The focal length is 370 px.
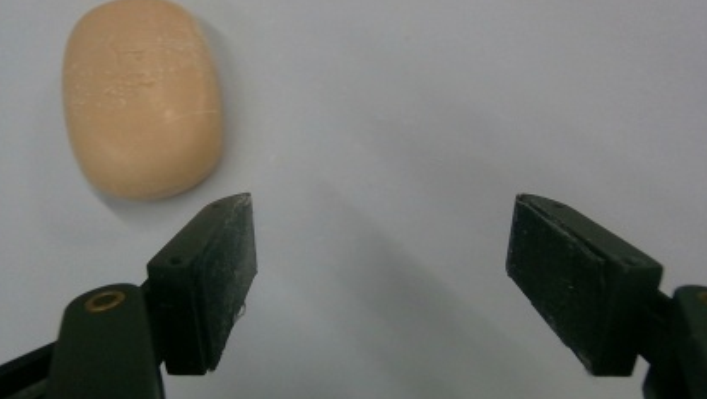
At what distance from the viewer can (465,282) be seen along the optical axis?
0.143 m

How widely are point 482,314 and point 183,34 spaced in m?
0.161

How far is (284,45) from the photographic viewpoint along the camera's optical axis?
17.6 centimetres

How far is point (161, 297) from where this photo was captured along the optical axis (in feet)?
0.216

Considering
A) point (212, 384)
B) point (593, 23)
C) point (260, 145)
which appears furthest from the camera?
point (593, 23)

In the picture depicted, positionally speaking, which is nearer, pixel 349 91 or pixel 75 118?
pixel 75 118

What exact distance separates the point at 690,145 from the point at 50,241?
0.274m

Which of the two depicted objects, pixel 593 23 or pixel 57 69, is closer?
pixel 57 69

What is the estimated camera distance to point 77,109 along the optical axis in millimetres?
134

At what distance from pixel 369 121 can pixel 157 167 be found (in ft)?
0.285

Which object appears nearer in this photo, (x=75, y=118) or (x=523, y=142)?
(x=75, y=118)

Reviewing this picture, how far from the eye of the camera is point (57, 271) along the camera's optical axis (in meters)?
0.138

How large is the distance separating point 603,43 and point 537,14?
36 millimetres

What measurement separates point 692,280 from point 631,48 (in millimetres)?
114

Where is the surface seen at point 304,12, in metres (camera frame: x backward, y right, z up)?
(-0.183, -0.024, 0.093)

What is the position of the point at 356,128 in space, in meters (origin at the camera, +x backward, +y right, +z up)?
(-0.163, 0.001, 0.031)

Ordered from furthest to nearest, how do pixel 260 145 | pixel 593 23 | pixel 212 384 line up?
pixel 593 23 → pixel 260 145 → pixel 212 384

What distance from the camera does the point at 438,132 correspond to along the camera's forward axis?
16.4 centimetres

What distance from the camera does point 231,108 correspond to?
16.3 centimetres

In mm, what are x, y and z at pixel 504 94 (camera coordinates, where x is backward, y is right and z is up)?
(-172, 70, 49)

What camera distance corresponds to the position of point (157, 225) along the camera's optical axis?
14.5 cm

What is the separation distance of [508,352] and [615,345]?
7.2 cm

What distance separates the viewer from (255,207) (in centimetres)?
14.9
